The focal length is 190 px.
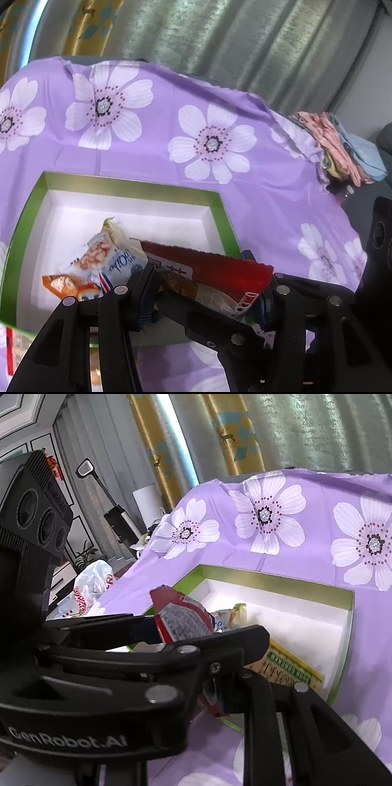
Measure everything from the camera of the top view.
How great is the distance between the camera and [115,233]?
8.05 inches

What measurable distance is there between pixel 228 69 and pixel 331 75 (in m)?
0.767

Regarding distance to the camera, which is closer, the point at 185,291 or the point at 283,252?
the point at 185,291

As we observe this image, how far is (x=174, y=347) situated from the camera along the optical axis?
16.5 centimetres

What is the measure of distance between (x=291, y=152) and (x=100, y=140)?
0.541 meters

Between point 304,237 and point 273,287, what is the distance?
0.401 m

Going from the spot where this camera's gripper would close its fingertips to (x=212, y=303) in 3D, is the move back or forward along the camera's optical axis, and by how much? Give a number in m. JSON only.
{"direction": "back", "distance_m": 0.042}

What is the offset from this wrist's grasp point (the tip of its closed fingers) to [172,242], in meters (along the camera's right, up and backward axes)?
(-0.041, -0.030, -0.149)

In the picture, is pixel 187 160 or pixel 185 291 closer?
pixel 185 291

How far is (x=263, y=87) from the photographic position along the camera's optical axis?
0.874 metres

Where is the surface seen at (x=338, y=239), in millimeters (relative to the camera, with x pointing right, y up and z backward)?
(515, -149, -513)

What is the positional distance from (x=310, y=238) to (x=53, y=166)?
62.4 centimetres

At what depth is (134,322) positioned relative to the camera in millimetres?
61

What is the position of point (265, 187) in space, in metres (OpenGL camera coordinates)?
(0.193, 0.025, -0.496)

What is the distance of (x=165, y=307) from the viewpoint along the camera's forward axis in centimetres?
8.6

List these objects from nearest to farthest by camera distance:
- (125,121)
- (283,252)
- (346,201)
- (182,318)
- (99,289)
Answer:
1. (182,318)
2. (99,289)
3. (283,252)
4. (125,121)
5. (346,201)

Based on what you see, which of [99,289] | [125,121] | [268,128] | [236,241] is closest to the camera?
[99,289]

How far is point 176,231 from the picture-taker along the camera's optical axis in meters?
0.297

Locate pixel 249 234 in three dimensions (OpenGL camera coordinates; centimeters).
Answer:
(10.3, -7.4, -34.2)

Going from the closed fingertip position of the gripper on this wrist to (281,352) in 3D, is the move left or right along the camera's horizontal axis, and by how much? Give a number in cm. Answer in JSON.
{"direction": "right", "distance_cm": 2.3}

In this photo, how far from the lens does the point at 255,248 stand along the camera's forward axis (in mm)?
323

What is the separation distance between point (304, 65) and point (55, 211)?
132.2cm

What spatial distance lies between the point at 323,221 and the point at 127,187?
0.627 meters

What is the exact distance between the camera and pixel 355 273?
424 millimetres

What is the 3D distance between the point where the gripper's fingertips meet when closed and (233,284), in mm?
52

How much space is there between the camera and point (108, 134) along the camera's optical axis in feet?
1.327
